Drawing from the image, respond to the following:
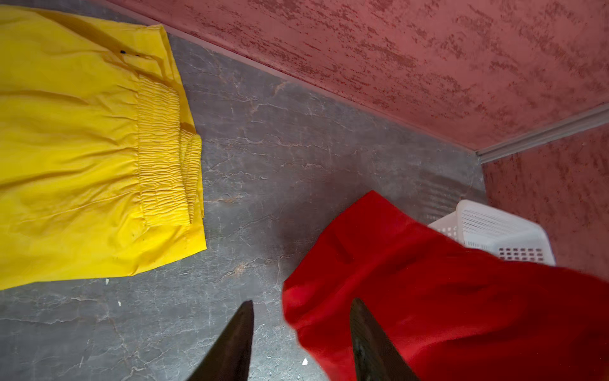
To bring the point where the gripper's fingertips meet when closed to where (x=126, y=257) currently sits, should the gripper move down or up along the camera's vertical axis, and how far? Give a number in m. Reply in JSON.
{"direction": "down", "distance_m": 0.029}

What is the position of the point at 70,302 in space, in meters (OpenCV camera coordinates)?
(-0.262, 0.120, 0.241)

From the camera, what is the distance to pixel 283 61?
44.1 cm

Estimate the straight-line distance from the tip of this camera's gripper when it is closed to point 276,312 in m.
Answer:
0.269

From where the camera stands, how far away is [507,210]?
65.1 centimetres

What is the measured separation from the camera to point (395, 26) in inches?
14.05

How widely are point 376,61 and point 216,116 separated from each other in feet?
1.056

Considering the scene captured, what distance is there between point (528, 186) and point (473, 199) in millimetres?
162

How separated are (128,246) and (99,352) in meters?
0.113

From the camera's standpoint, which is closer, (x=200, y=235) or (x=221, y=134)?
(x=200, y=235)

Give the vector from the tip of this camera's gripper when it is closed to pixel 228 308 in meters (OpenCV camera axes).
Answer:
(-0.104, 0.108, 0.210)

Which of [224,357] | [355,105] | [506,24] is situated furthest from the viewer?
[355,105]

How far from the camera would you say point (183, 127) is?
33.1cm

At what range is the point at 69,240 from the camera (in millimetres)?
219

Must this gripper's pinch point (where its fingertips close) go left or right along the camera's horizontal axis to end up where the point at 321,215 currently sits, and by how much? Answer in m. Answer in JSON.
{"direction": "right", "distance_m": 0.037}

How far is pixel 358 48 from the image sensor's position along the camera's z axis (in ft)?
1.306

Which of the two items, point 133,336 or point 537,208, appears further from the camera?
point 537,208

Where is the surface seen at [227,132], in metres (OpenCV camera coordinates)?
(-0.128, -0.090, 0.364)

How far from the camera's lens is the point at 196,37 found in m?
0.383

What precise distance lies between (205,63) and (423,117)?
53.4 cm

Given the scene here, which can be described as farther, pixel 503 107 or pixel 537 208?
pixel 537 208

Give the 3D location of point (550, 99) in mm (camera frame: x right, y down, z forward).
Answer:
(573, -192, 491)

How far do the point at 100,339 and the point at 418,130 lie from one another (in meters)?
0.719

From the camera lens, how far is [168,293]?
0.279 metres

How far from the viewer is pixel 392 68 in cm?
43.3

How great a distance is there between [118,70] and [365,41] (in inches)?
14.99

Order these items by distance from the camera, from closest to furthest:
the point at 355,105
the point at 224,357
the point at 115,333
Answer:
1. the point at 224,357
2. the point at 115,333
3. the point at 355,105
